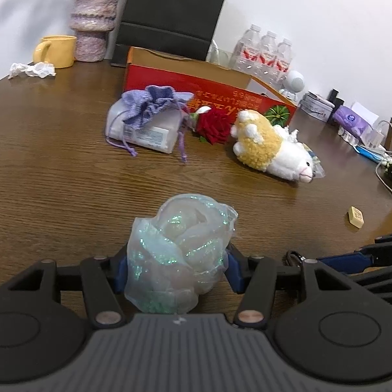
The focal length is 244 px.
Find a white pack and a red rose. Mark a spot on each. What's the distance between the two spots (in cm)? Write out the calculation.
White pack: pixel (149, 134), depth ≈ 27.5 cm
Red rose: pixel (214, 125), depth ≈ 34.3 cm
Offset in the image plane ≈ 9.0 cm
Depth offset = 34.3 - 27.5 = 6.8 cm
Total distance = √(offset in the image plane² + depth offset²) = √(9.0² + 6.8²) = 11.3 cm
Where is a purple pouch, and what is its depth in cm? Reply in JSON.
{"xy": [149, 106], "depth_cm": 23.7}
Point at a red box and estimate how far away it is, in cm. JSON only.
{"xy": [188, 81], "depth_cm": 37.0}
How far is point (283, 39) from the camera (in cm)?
68.4
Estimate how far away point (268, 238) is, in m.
0.226
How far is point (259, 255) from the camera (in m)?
0.208
